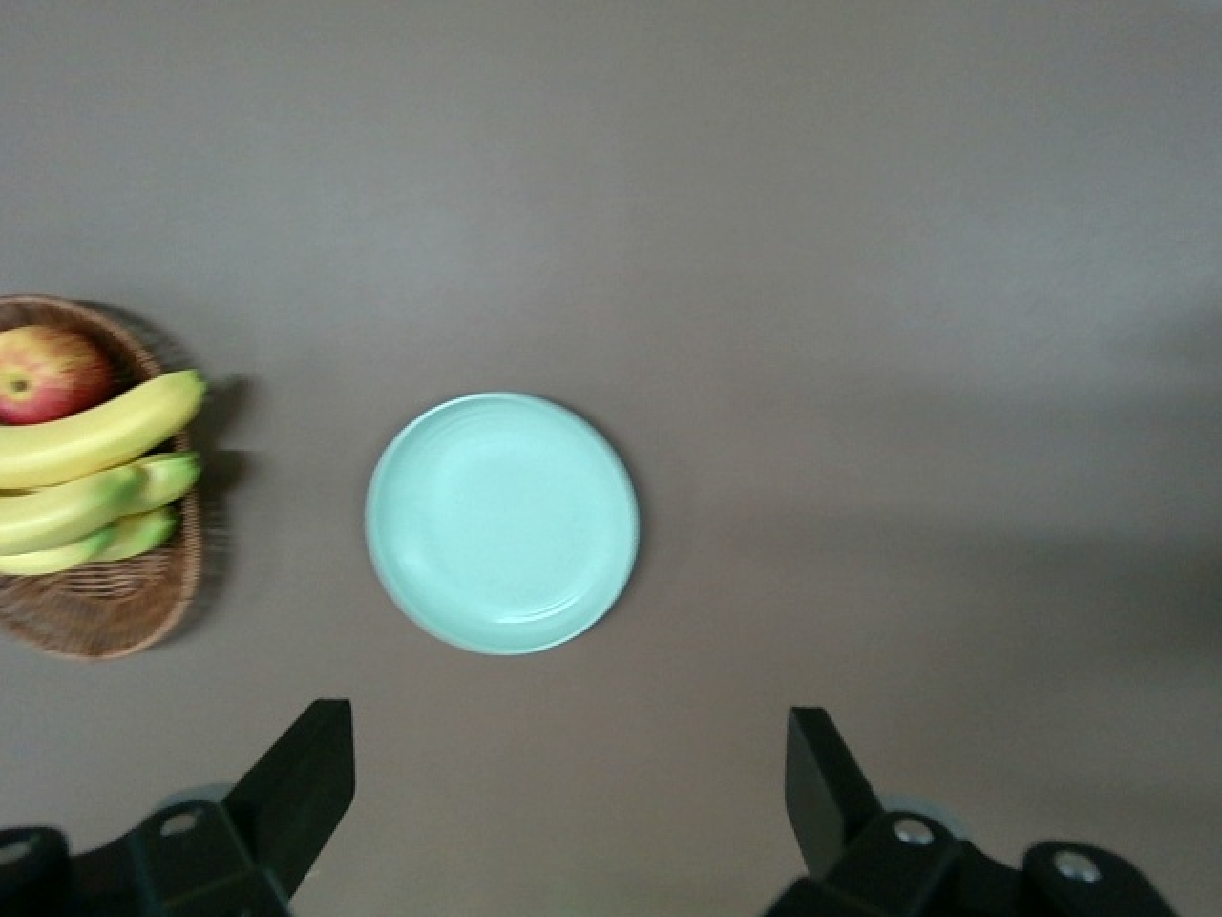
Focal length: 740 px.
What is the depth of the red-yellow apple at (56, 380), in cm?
51.0
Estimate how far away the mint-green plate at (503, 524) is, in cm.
55.2
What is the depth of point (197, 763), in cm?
62.9
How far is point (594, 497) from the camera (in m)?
0.556
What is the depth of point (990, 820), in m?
0.596
